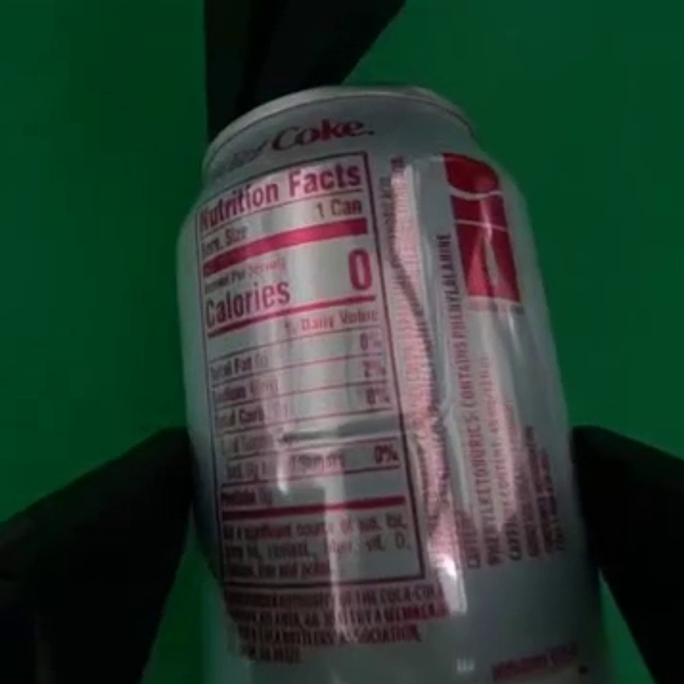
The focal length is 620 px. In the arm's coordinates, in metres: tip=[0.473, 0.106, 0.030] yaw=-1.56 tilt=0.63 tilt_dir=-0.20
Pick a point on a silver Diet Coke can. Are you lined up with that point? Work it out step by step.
Silver Diet Coke can: at (384, 384)
Going straight down, the gripper lands at: (376, 459)
Error right in the picture ≈ -0.005 m
Error up in the picture ≈ 0.007 m
Picture right, in the arm's axes = (cos(yaw), sin(yaw)) = (cos(-1.56), sin(-1.56)) = (0.011, -1.000)
Picture up, in the arm's axes = (-sin(yaw), cos(yaw)) = (1.000, 0.011)
Move = error right × picture right + error up × picture up = -0.005 × (0.011, -1.000) + 0.007 × (1.000, 0.011) = (0.007, 0.005) m
Target = tip + move = (0.473, 0.106) + (0.007, 0.005) = (0.480, 0.111) m
Length of the move = √(0.007² + 0.005²) = 0.009 m
Lined up (within 0.02 m)? 0.009 < 0.02, so yes
